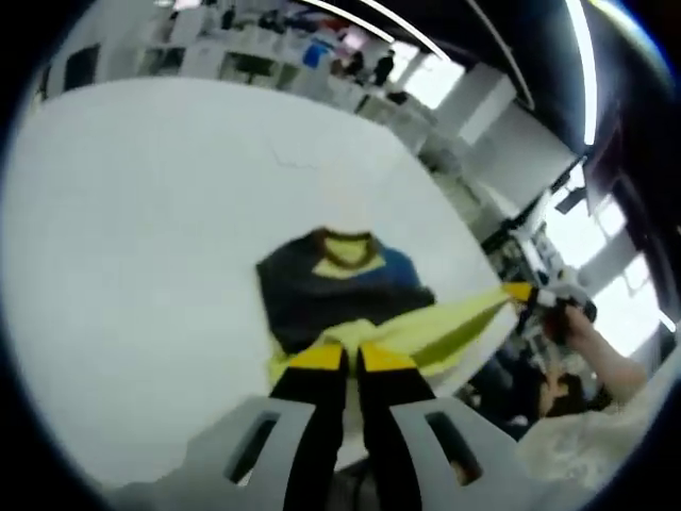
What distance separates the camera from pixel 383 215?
1.830 ft

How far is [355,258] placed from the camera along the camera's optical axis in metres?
0.41

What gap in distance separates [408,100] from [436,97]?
3.27 m

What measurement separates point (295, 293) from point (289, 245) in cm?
7.7

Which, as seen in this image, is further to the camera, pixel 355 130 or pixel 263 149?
pixel 355 130

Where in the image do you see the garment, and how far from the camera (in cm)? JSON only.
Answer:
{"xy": [330, 293], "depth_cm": 31.7}

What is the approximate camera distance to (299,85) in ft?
5.80

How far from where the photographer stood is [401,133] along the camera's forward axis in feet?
7.06

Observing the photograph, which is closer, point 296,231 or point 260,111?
point 296,231

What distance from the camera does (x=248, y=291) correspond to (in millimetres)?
280

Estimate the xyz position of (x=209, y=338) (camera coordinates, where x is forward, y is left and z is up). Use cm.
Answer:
(21.6, 16.6, -10.5)

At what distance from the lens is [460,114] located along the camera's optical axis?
342.3cm

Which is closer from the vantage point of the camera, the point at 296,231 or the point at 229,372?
the point at 229,372

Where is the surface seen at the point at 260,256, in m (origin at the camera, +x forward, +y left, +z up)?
(0.322, 0.134, -0.010)

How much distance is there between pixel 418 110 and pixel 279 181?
2.78 metres

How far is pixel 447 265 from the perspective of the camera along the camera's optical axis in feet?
1.89

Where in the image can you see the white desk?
[138,213]

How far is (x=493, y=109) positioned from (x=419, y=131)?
2598 millimetres

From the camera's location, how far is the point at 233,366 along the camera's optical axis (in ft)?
0.70
